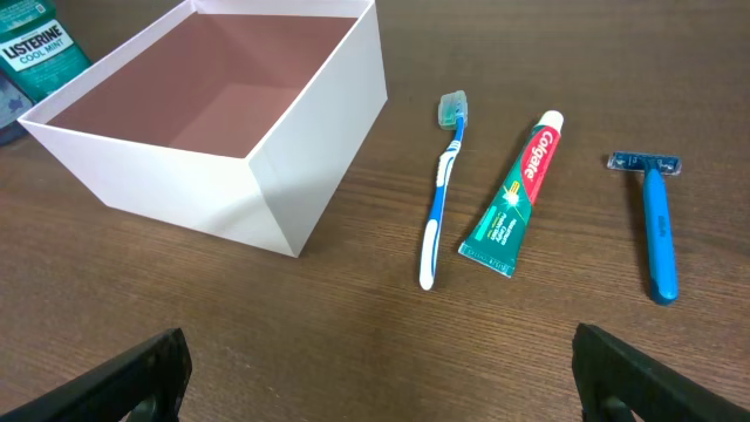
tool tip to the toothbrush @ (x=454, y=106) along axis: 26.2cm
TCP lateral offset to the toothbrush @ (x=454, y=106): Right 6.9cm
